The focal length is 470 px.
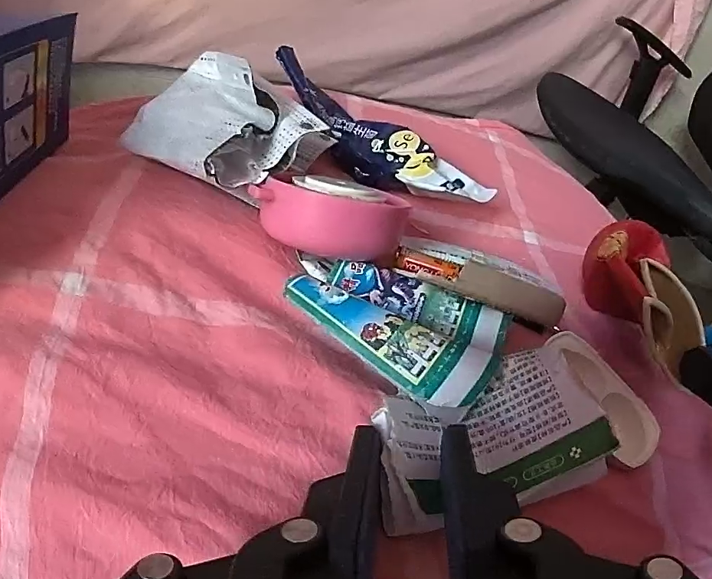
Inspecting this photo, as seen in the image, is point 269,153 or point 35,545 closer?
point 35,545

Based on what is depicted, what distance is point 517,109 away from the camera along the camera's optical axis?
1096 millimetres

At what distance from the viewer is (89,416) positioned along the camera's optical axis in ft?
0.349

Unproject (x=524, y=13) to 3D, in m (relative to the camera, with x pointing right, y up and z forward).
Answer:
(0.374, 0.661, 0.918)

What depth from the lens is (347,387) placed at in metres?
0.137

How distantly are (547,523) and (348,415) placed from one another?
69 mm

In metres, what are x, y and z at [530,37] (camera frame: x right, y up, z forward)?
(0.405, 0.621, 0.967)

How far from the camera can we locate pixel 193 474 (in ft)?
0.346

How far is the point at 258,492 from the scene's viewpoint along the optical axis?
0.351ft

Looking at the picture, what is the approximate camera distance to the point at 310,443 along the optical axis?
0.395ft

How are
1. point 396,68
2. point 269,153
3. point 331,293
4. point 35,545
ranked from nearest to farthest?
point 35,545 → point 331,293 → point 269,153 → point 396,68

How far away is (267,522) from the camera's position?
0.334 ft

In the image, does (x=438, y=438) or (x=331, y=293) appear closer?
(x=438, y=438)

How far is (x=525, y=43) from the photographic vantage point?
97.5 centimetres

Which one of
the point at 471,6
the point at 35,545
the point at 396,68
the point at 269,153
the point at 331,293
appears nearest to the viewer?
the point at 35,545

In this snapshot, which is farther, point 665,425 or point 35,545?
point 665,425

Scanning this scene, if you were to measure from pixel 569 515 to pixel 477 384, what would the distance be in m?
0.055

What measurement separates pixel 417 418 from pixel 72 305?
0.110 meters

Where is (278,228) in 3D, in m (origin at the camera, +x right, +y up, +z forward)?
(-0.028, 0.022, 0.165)

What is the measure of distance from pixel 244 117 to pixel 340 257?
0.217 feet

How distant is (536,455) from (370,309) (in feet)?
0.216

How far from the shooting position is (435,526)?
0.104 m

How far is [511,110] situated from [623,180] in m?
0.574
